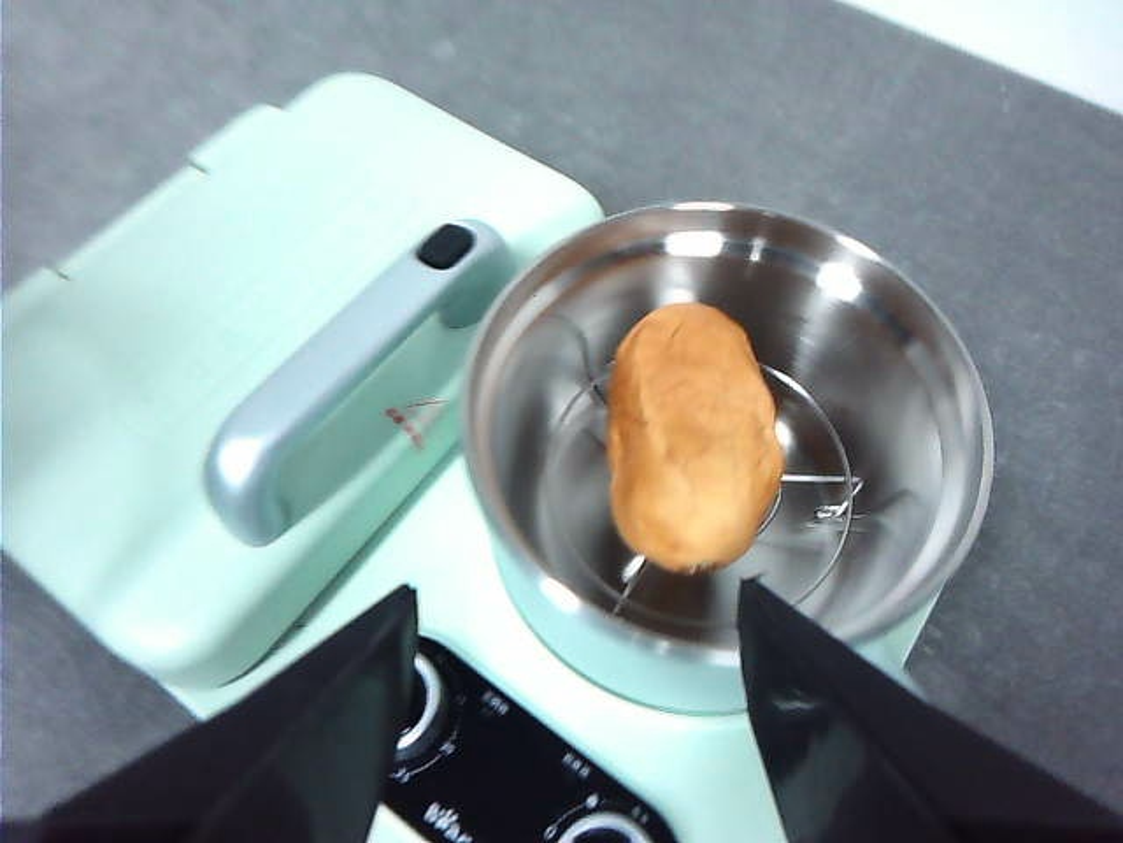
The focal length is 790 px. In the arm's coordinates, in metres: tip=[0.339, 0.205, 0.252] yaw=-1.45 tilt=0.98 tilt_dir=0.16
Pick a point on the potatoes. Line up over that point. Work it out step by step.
Potatoes: pixel (693, 434)
Going straight down, the gripper lands at: (599, 799)
Gap right in the image: about 0.030 m
Gap up in the image: about 0.084 m
Image right, in the arm's axes = (cos(yaw), sin(yaw)) = (cos(-1.45), sin(-1.45)) = (0.121, -0.993)
Image up, in the arm's axes = (-sin(yaw), cos(yaw)) = (0.993, 0.121)
Move = gap right * image right + gap up * image up = 0.030 * (0.121, -0.993) + 0.084 * (0.993, 0.121) = (0.087, -0.020) m
Goal = tip + move = (0.339, 0.205) + (0.087, -0.020) = (0.426, 0.185) m
Distance to move = sqrt(0.087^2 + (-0.020)^2) = 0.089 m
Lined up already (within 0.02 m)? 0.089 >= 0.02, so no
